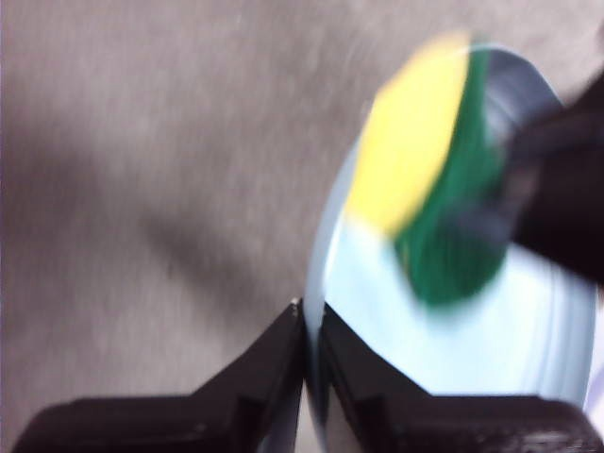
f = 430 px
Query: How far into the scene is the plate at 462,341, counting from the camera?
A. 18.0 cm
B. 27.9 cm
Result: A.
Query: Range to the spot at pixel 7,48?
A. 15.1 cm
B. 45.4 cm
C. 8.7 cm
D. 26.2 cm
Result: D.
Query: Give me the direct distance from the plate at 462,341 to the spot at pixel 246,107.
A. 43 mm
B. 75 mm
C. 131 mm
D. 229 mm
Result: D.
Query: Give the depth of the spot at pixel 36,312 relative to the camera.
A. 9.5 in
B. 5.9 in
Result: A.
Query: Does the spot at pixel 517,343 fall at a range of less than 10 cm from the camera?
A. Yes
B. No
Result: B.
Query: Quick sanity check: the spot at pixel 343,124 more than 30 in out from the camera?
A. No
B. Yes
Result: A.
